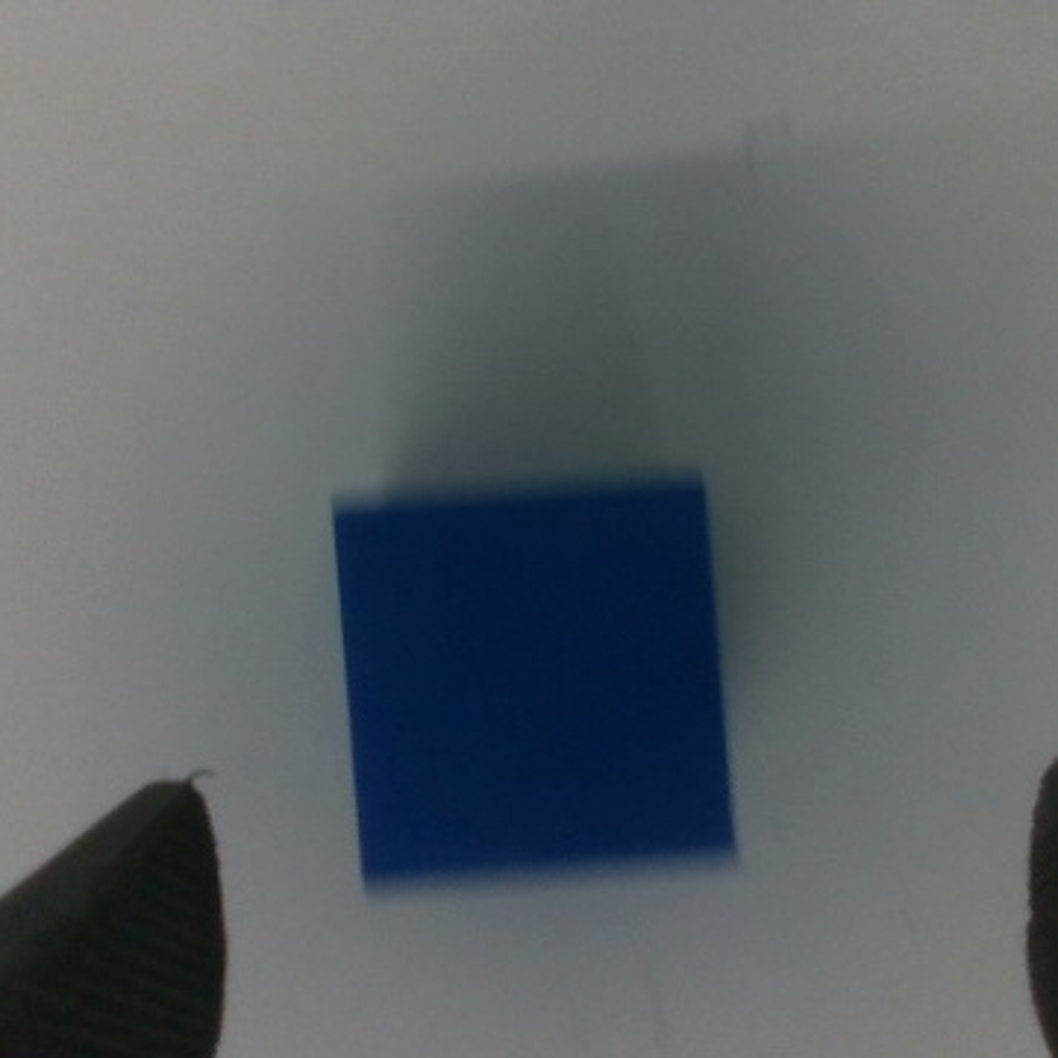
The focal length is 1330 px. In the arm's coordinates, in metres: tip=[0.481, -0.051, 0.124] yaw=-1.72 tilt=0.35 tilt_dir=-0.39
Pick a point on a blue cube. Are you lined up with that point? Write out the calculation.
Blue cube: at (533, 683)
Spot straight below the gripper: (572, 748)
Error right in the image ≈ -0.005 m
Error up in the image ≈ 0.009 m
Image right, in the arm's axes = (cos(yaw), sin(yaw)) = (cos(-1.72), sin(-1.72)) = (-0.149, -0.989)
Image up, in the arm's axes = (-sin(yaw), cos(yaw)) = (0.989, -0.149)
Move = error right · image right + error up · image up = -0.005 · (-0.149, -0.989) + 0.009 · (0.989, -0.149) = (0.010, 0.004) m
Goal = tip + move = (0.481, -0.051) + (0.010, 0.004) = (0.491, -0.047) m
Distance to move = √(0.010² + 0.004²) = 0.011 m
Lined up (within 0.02 m)? 0.011 < 0.02, so yes
